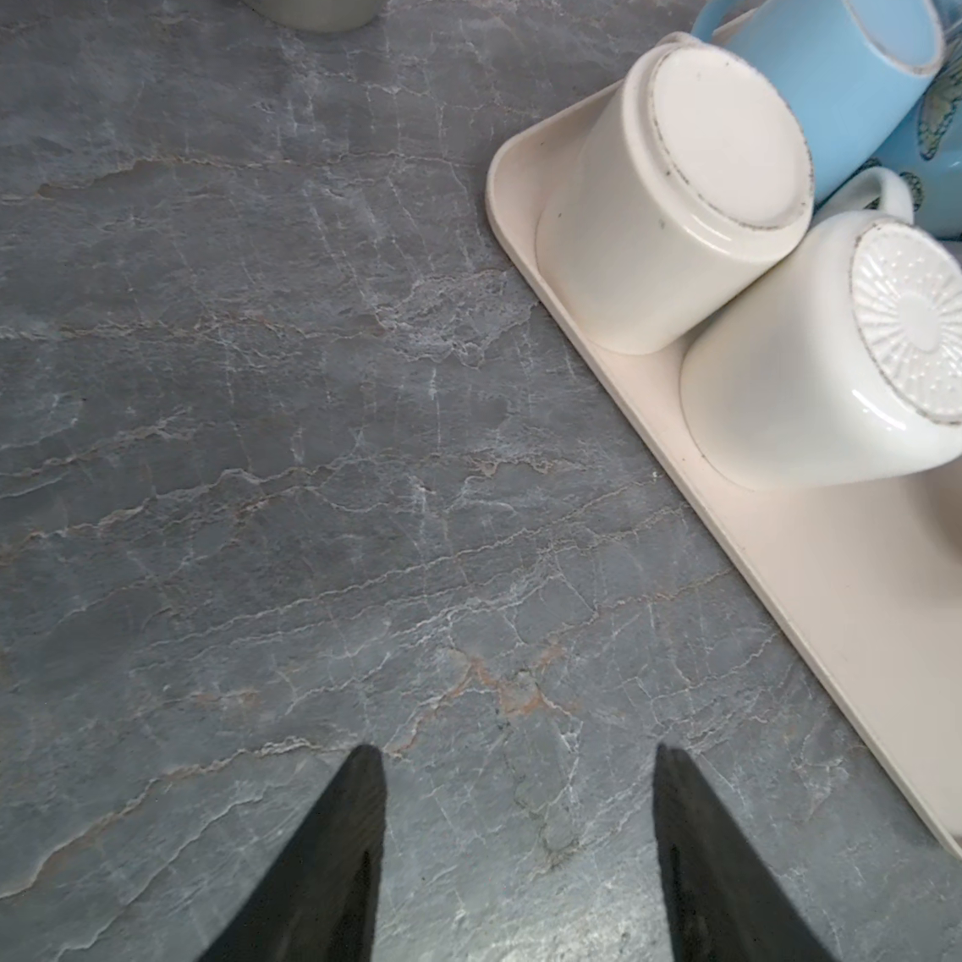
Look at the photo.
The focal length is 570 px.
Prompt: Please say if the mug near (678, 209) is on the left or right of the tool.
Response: Right.

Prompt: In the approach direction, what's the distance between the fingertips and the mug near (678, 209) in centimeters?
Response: 12.8 cm.

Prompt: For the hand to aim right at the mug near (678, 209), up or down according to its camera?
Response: Up.

